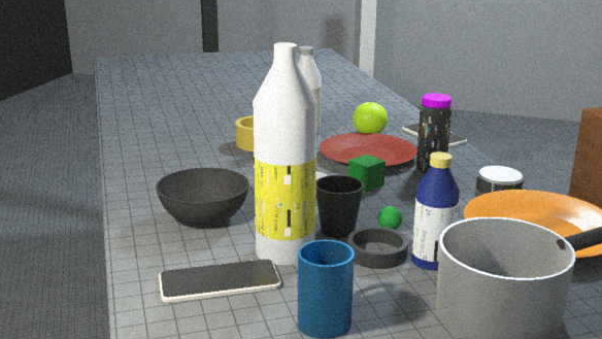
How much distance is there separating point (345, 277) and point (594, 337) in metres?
0.324

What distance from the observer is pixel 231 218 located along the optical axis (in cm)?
117.1

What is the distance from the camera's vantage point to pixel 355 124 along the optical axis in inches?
61.44

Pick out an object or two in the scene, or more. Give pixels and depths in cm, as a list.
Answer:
- jar (433, 128): 132.2 cm
- ball (390, 217): 110.9 cm
- mug (325, 289): 83.1 cm
- bottle (434, 210): 97.8 cm

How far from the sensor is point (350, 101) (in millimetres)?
1829

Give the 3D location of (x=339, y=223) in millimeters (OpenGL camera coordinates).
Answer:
(60, -83, -1093)

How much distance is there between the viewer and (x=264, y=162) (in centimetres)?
98.0

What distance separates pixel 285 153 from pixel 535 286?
37.1cm

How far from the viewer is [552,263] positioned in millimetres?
924

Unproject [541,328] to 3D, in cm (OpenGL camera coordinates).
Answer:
(29.2, -19.3, -83.6)

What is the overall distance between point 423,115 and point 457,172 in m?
0.138

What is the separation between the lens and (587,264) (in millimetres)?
1029

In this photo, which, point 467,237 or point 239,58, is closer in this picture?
point 467,237

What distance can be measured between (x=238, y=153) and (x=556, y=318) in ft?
2.581

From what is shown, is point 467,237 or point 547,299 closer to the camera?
point 547,299

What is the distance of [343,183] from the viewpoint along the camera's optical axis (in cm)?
113.7

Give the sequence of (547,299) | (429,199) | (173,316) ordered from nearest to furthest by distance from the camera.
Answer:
(547,299) → (173,316) → (429,199)

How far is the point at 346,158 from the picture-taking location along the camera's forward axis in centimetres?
142.9
